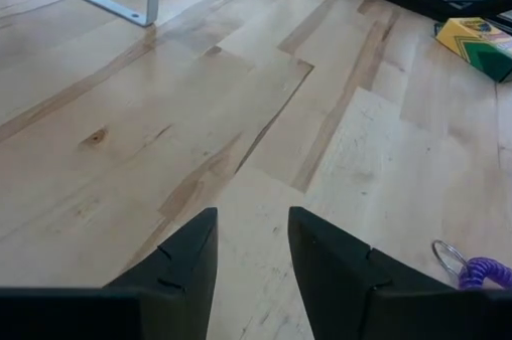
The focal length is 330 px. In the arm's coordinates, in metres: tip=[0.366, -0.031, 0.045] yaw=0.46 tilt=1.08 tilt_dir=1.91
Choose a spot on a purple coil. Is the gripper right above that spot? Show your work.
Purple coil: at (483, 269)
Where the gripper would land: (218, 287)
Gap right in the picture ≈ 0.148 m
Gap up in the picture ≈ 0.016 m
Picture right, in the arm's axes = (cos(yaw), sin(yaw)) = (cos(0.46), sin(0.46)) = (0.896, 0.444)
Picture up, in the arm's axes = (-sin(yaw), cos(yaw)) = (-0.444, 0.896)
Move = gap right · picture right + gap up · picture up = 0.148 · (0.896, 0.444) + 0.016 · (-0.444, 0.896) = (0.126, 0.080) m
Target = tip + move = (0.366, -0.031) + (0.126, 0.080) = (0.492, 0.049) m
Distance to move = √(0.126² + 0.080²) = 0.149 m
Lined up (within 0.02 m)? 0.149 ≥ 0.02, so no
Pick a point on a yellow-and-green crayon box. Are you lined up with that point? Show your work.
Yellow-and-green crayon box: at (497, 53)
Where the gripper would land: (218, 287)
Gap right in the picture ≈ 0.315 m
Gap up in the picture ≈ 0.279 m
Picture right, in the arm's axes = (cos(yaw), sin(yaw)) = (cos(0.46), sin(0.46)) = (0.896, 0.444)
Picture up, in the arm's axes = (-sin(yaw), cos(yaw)) = (-0.444, 0.896)
Move = gap right · picture right + gap up · picture up = 0.315 · (0.896, 0.444) + 0.279 · (-0.444, 0.896) = (0.158, 0.390) m
Target = tip + move = (0.366, -0.031) + (0.158, 0.390) = (0.524, 0.359) m
Distance to move = √(0.158² + 0.390²) = 0.421 m
Lined up (within 0.02 m)? 0.421 ≥ 0.02, so no
